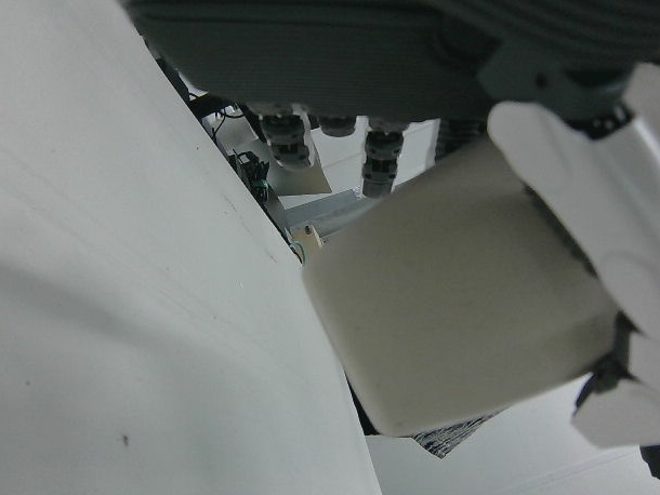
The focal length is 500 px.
[INFO] farther item, the surface at [490, 255] vs the surface at [271, 269]: the surface at [271, 269]
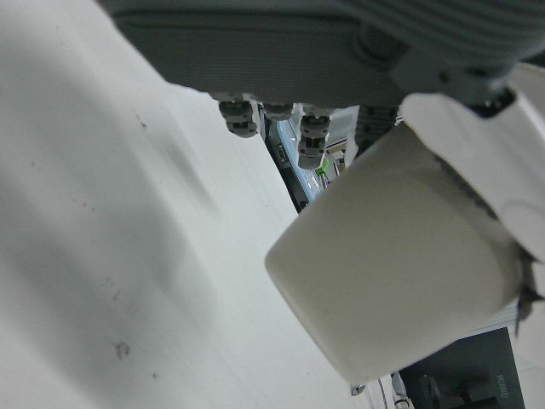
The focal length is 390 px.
[INFO] farther item, the surface at [435, 28] vs the surface at [37, 383]: the surface at [37, 383]
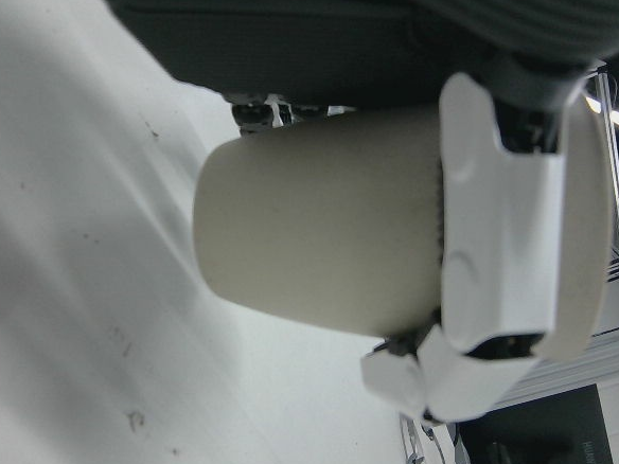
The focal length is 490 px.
[INFO] farther item, the surface at [237, 112] vs the surface at [407, 56]: the surface at [237, 112]
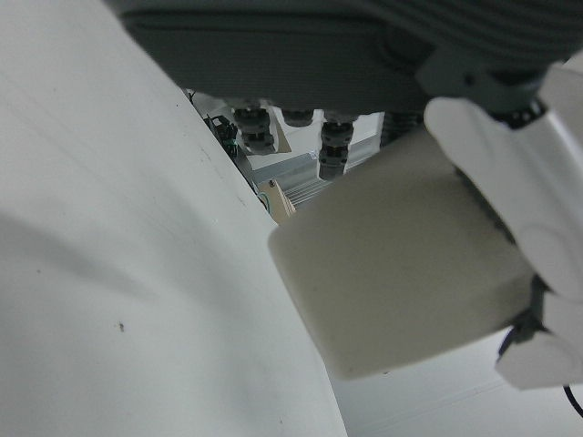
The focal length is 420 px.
[INFO] farther item, the surface at [54, 145] vs the surface at [342, 367]: the surface at [54, 145]
